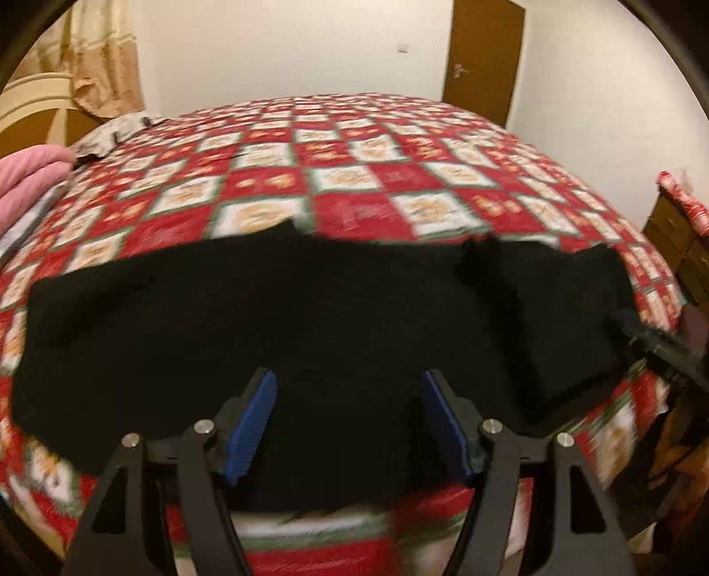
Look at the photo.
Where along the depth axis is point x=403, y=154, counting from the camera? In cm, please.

The depth is 38.3 cm.

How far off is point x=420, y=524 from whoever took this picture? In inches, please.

About 3.8 in from the camera.

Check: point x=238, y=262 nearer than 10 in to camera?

yes

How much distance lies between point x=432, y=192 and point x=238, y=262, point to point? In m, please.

Roughly 0.236 m.

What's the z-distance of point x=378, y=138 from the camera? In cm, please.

Its depth is about 44.1 cm.

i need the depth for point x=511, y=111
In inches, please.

78.3 in or so.

